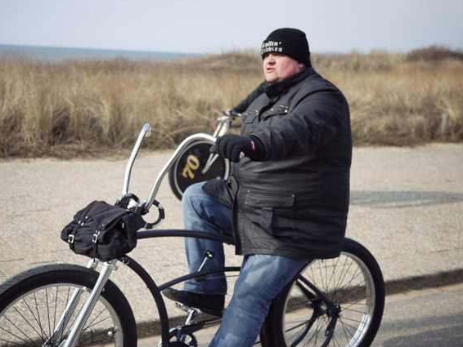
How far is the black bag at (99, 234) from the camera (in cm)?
215.4
